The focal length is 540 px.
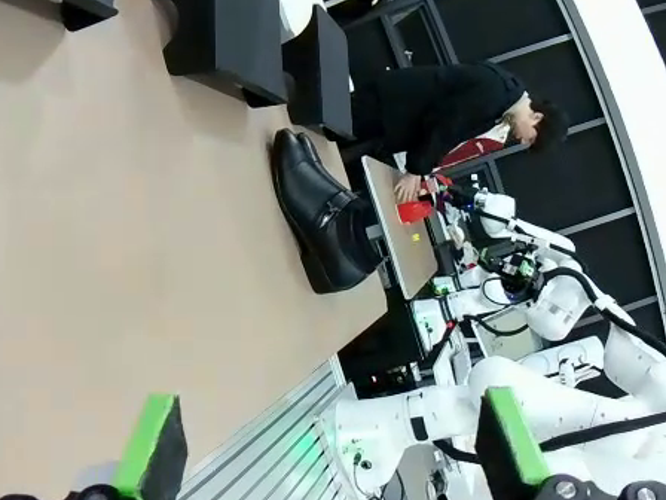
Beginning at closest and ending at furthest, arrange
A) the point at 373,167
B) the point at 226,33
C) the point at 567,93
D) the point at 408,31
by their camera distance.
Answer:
the point at 226,33 → the point at 373,167 → the point at 567,93 → the point at 408,31

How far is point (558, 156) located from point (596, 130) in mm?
410

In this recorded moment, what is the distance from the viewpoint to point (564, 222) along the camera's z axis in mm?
4171

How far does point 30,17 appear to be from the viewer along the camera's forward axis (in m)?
0.38

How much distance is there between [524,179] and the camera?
13.999 feet

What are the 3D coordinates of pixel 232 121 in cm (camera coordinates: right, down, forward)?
(-14.2, -18.1, 73.8)

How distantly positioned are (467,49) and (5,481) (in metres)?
4.81

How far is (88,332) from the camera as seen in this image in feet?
1.20

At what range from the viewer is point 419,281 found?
236.6 cm

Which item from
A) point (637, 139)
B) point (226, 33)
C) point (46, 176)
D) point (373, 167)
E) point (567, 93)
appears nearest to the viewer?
point (46, 176)

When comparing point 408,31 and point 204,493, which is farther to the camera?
point 408,31

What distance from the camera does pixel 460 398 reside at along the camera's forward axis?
39.01 inches

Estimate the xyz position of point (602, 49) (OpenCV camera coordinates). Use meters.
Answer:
(2.191, -1.629, 3.802)

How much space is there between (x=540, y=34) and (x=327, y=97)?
3.98m

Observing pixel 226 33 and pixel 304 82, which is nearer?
pixel 226 33

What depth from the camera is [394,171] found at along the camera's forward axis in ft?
8.51

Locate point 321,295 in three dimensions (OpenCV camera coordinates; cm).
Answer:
(-1.8, 7.3, 86.5)

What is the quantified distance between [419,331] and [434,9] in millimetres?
3530

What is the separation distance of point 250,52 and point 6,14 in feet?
1.17

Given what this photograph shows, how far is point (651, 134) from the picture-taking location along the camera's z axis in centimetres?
370.3

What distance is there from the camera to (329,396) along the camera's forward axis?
3.603 feet

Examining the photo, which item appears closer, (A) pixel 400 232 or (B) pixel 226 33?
(B) pixel 226 33

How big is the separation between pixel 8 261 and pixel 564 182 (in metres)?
4.42
